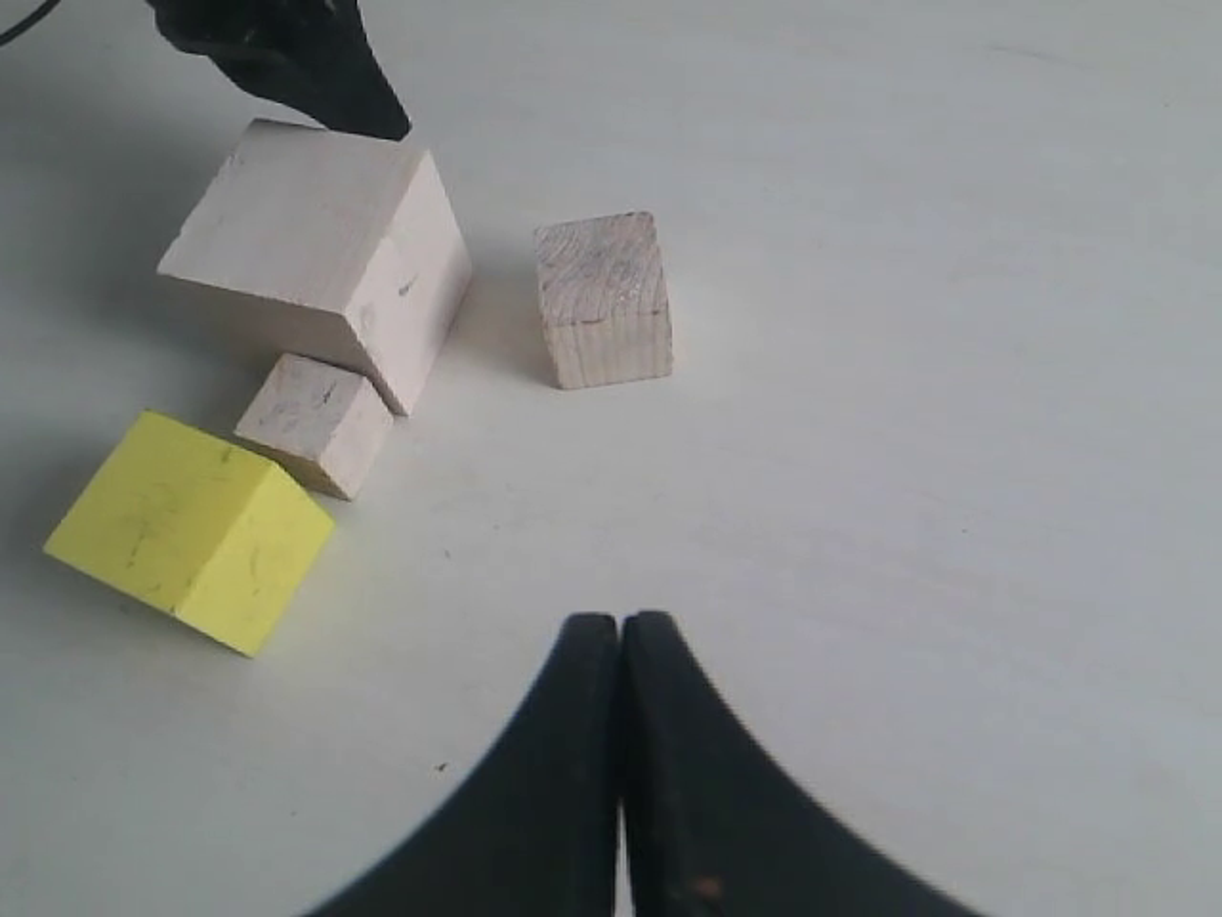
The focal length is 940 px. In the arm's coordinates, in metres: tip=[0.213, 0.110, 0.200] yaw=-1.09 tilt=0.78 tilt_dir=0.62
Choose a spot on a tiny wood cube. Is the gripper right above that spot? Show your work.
Tiny wood cube: at (604, 304)
Going straight down, the gripper lands at: (681, 780)
Gap right in the image ≈ -0.025 m
Gap up in the image ≈ 0.168 m
Image right, in the arm's axes = (cos(yaw), sin(yaw)) = (cos(-1.09), sin(-1.09)) = (0.462, -0.887)
Image up, in the arm's axes = (-sin(yaw), cos(yaw)) = (0.887, 0.462)
Move = gap right × image right + gap up × image up = -0.025 × (0.462, -0.887) + 0.168 × (0.887, 0.462) = (0.137, 0.100) m
Target = tip + move = (0.213, 0.110) + (0.137, 0.100) = (0.350, 0.210) m
Length of the move = √(0.137² + 0.100²) = 0.170 m
Lined up (within 0.02 m)? 0.170 ≥ 0.02, so no
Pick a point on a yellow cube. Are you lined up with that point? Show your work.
Yellow cube: at (193, 524)
Going straight down, the gripper lands at: (681, 780)
Gap right in the image ≈ -0.164 m
Gap up in the image ≈ 0.078 m
Image right, in the arm's axes = (cos(yaw), sin(yaw)) = (cos(-1.09), sin(-1.09)) = (0.462, -0.887)
Image up, in the arm's axes = (-sin(yaw), cos(yaw)) = (0.887, 0.462)
Move = gap right × image right + gap up × image up = -0.164 × (0.462, -0.887) + 0.078 × (0.887, 0.462) = (-0.007, 0.182) m
Target = tip + move = (0.213, 0.110) + (-0.007, 0.182) = (0.206, 0.292) m
Length of the move = √((-0.007)² + 0.182²) = 0.182 m
Lined up (within 0.02 m)? 0.182 ≥ 0.02, so no
